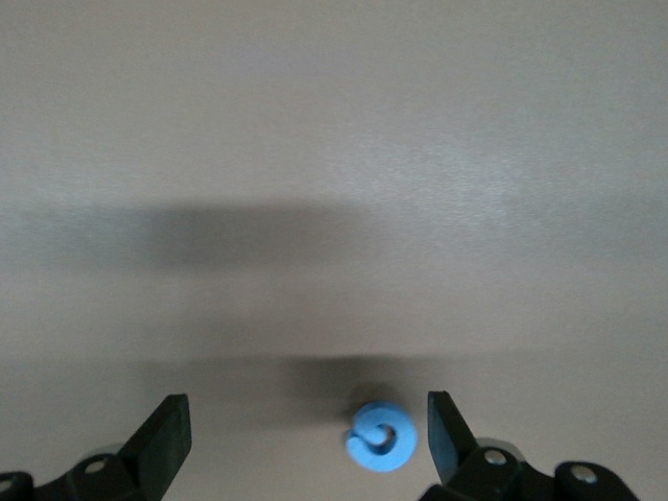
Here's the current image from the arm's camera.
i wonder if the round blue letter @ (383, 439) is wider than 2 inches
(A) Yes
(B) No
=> (B)
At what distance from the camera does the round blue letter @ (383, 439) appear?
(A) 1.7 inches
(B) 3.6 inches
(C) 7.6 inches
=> (C)
